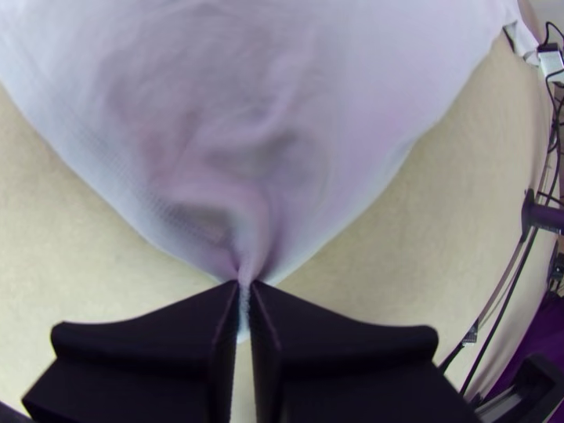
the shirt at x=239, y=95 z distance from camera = 103 mm
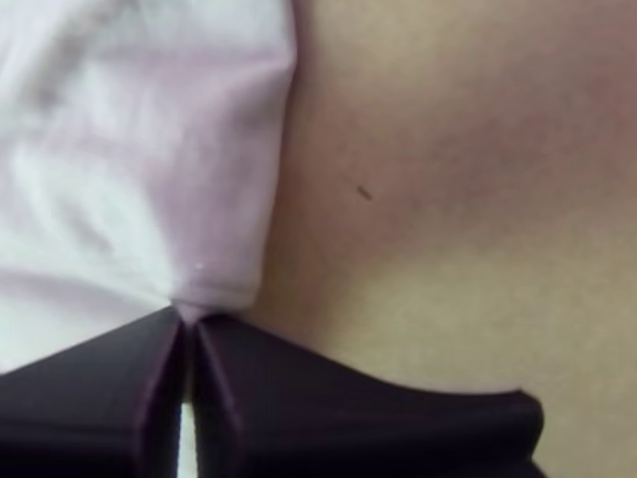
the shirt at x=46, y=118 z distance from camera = 116 mm
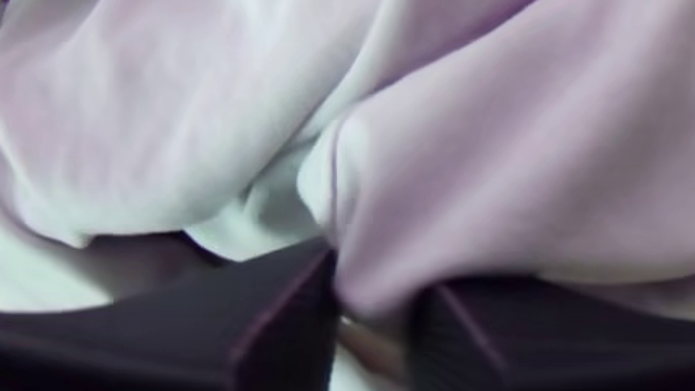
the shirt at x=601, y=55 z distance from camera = 80 mm
